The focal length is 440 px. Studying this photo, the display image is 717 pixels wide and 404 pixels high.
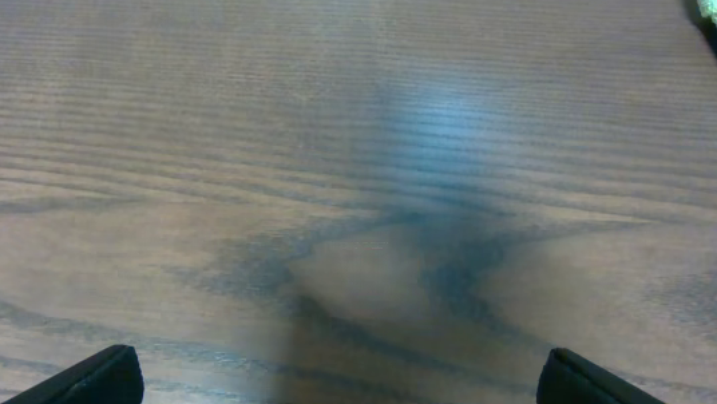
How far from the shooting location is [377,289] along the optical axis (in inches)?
7.95

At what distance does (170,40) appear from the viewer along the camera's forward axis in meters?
0.261

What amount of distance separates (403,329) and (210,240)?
0.334 feet

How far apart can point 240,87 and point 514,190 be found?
0.524ft

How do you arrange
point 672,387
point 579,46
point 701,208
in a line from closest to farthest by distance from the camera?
point 672,387 < point 701,208 < point 579,46

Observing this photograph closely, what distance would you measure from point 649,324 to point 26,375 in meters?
0.281

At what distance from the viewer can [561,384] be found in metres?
0.088

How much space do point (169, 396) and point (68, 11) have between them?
24.8 cm

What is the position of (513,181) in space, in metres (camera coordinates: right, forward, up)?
(0.078, 0.226, 0.010)

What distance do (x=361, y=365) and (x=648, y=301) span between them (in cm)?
13.4

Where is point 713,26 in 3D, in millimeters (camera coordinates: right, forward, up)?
(208, 269, 103)

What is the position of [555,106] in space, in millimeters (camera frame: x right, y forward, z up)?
(107, 245, 52)

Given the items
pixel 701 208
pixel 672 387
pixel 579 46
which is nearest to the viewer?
pixel 672 387

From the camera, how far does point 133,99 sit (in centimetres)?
24.3

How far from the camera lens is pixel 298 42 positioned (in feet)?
0.857

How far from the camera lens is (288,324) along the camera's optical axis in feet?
0.639

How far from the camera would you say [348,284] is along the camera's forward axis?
0.665ft

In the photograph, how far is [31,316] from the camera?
0.193m

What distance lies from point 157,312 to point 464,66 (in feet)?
0.689

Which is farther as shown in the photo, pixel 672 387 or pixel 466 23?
pixel 466 23

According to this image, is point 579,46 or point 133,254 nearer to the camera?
point 133,254

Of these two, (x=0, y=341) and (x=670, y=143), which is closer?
(x=0, y=341)

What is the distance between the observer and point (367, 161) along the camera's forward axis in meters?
0.229
